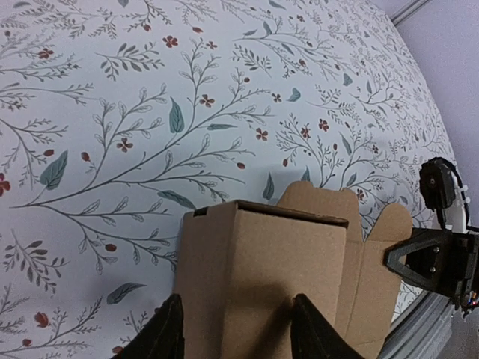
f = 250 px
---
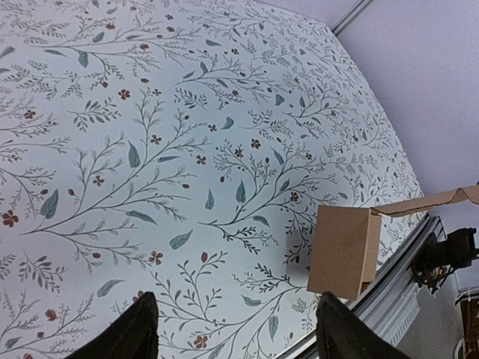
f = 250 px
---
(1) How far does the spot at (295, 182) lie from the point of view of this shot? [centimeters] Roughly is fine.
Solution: 38
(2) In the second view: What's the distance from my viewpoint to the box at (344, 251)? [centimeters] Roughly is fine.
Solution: 26
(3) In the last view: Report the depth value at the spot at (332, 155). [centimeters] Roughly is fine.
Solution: 45
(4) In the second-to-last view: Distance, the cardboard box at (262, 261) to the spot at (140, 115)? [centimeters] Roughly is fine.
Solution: 16
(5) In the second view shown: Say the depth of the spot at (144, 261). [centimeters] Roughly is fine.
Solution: 24
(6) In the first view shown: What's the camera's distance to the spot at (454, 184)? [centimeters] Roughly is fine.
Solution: 22
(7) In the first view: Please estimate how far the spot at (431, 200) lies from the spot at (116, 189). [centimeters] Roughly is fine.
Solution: 32
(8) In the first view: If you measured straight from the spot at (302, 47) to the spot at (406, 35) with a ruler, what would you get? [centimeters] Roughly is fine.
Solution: 63
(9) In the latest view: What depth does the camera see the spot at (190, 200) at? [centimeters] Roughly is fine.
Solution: 29
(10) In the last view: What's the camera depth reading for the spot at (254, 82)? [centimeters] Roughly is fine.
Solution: 43
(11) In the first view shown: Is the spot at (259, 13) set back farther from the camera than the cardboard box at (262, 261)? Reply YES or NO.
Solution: YES.
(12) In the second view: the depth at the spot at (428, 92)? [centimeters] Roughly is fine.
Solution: 59
